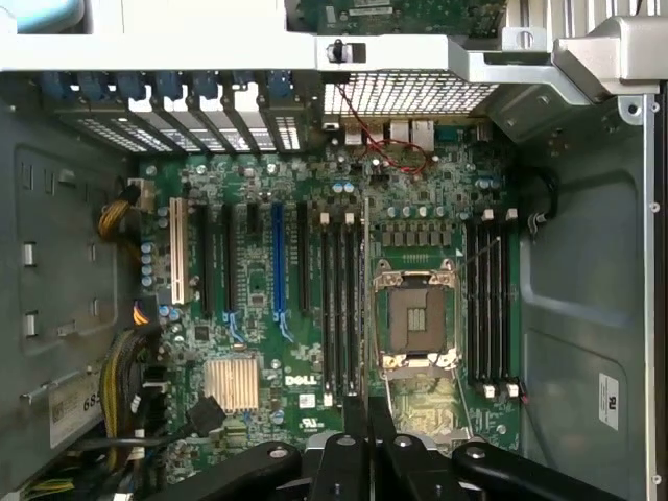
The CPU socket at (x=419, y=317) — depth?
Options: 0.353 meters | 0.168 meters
0.353 meters

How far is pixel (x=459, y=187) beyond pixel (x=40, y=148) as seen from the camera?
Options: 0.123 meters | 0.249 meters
0.123 meters

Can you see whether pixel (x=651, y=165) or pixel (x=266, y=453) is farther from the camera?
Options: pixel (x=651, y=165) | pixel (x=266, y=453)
pixel (x=651, y=165)

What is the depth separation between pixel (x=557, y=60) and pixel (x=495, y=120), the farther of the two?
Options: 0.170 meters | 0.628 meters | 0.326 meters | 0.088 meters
0.088 meters

